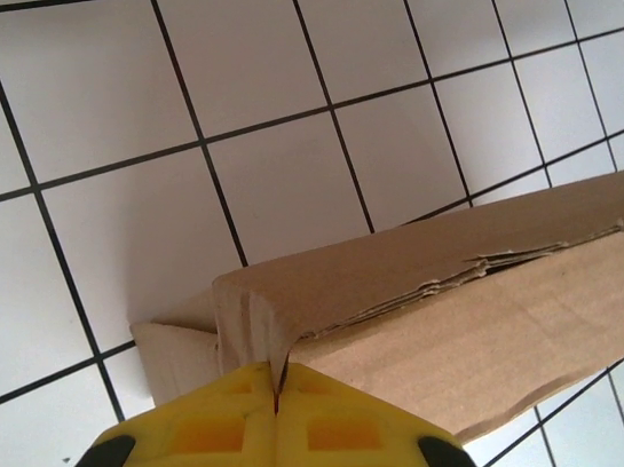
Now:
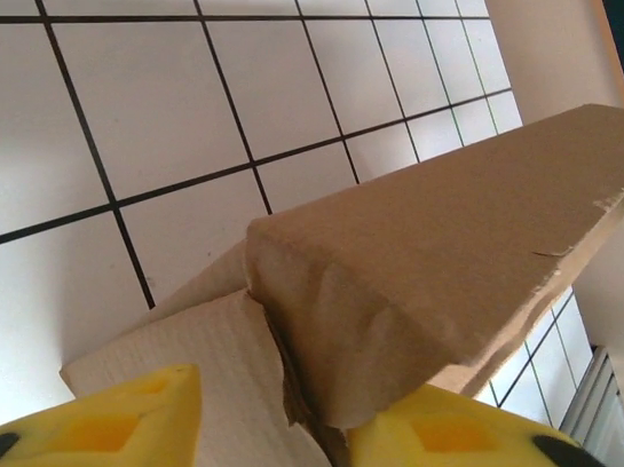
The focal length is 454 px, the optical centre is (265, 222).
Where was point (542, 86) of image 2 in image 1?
out of view
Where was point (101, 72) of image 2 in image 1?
[245, 178]
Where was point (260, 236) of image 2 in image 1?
moved
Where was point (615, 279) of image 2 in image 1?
out of view
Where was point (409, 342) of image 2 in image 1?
on the gripper
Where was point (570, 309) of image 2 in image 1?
out of view
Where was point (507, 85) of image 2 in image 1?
out of view
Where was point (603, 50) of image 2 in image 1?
out of view
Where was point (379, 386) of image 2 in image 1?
on the gripper
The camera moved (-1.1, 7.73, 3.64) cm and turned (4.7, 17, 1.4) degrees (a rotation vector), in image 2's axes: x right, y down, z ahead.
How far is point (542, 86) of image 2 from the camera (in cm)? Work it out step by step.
Same point in image 1: out of view, so can't triangulate
Depth by eye ≈ 64.3 cm
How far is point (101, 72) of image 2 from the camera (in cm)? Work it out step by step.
Same point in image 1: (245, 178)
Lens distortion: small
Corrected for the turn = (245, 178) rotated by (-4.7, -17, -1.4) degrees = (104, 216)
Shift in y = 216 − 72 = 144 px
Pixels from centre = 216 − 222 = -6 px
Depth = (focal length × move down − pixels from centre × move ahead) ÷ shift = (454 × 7.73 − (-6) × 3.64) ÷ 144 = (3509.42 − (-21.84)) ÷ 144 = 3531.26 ÷ 144 = 24.5 cm
